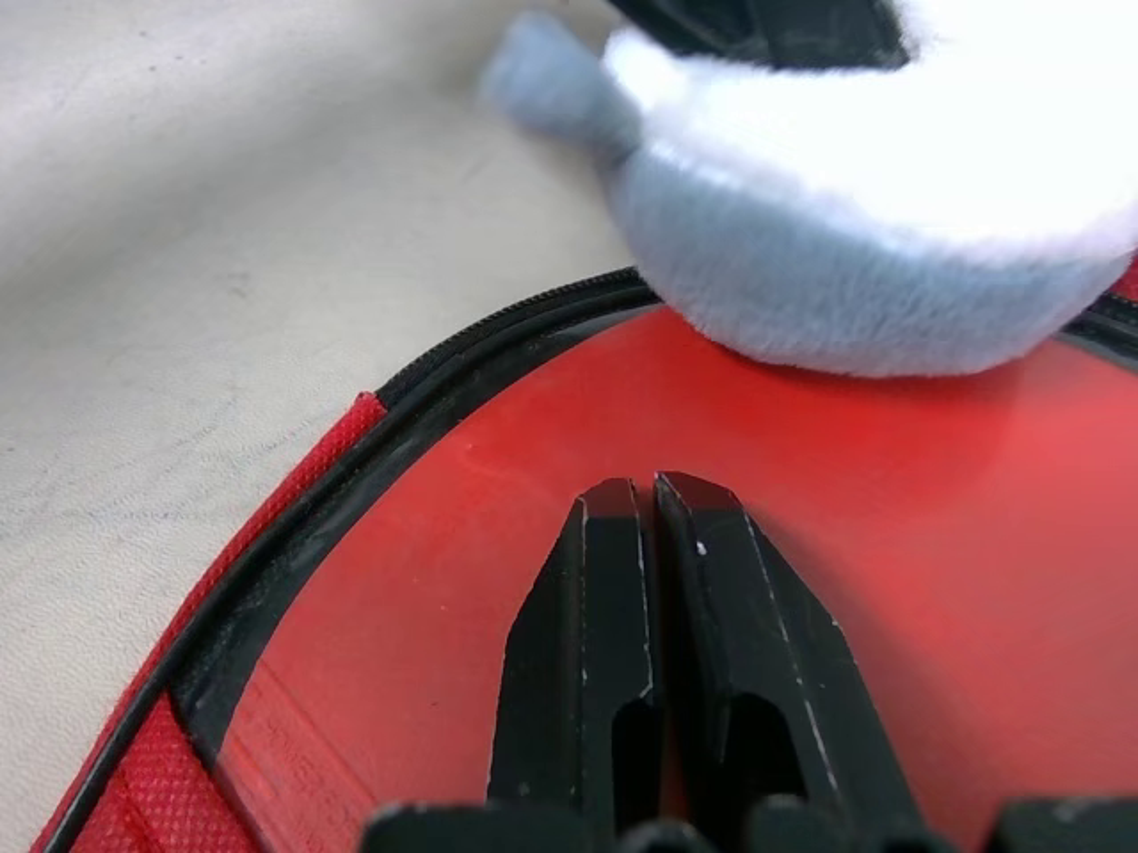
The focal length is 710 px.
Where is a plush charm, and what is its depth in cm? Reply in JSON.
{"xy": [914, 214], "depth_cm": 8.8}
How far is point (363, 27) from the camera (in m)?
0.209
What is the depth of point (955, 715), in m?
0.085
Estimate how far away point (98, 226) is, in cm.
17.1
